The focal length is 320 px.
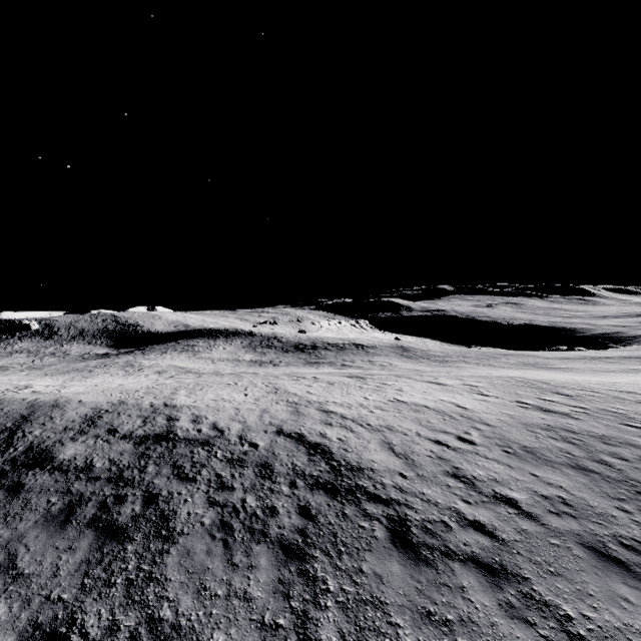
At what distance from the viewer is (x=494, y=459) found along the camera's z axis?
10406 millimetres

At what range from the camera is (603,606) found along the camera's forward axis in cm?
561

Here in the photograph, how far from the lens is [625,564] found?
21.0 feet

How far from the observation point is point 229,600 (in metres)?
5.83

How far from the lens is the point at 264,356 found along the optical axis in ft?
211

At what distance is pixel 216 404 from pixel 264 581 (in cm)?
1023

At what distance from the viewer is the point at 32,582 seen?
20.6 ft

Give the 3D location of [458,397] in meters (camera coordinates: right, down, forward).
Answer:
(7.40, 4.12, 17.22)

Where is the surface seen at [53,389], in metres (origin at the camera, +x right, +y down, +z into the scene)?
(-16.44, 4.22, 19.73)

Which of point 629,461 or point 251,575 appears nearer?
point 251,575

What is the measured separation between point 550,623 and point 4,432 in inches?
689

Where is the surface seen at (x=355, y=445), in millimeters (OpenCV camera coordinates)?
(1220, 4401, 11312)

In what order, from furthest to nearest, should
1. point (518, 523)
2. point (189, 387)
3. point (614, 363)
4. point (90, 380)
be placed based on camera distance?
point (614, 363) > point (90, 380) > point (189, 387) > point (518, 523)

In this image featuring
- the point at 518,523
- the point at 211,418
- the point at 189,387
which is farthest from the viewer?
the point at 189,387

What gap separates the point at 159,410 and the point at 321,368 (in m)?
32.8

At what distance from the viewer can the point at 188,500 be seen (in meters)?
8.45

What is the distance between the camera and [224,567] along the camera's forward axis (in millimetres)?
6500

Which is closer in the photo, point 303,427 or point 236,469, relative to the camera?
point 236,469

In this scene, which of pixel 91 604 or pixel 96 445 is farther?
pixel 96 445

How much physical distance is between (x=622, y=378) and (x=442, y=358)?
2726cm

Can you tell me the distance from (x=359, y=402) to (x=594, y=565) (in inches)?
411

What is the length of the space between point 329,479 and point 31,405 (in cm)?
1531

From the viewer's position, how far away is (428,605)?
5.66 meters
